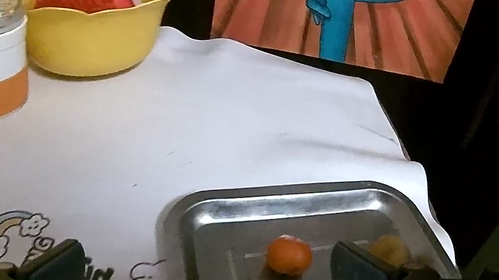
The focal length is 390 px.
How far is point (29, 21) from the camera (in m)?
0.350
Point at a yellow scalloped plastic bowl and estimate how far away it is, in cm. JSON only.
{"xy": [100, 40], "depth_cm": 37.5}
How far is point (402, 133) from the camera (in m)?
0.920
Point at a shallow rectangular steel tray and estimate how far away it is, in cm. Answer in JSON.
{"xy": [277, 200], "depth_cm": 28.5}
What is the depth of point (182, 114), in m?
0.393
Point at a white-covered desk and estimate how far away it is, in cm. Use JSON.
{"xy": [152, 128], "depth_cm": 36.8}
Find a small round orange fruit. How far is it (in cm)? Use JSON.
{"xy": [288, 255], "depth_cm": 23.3}
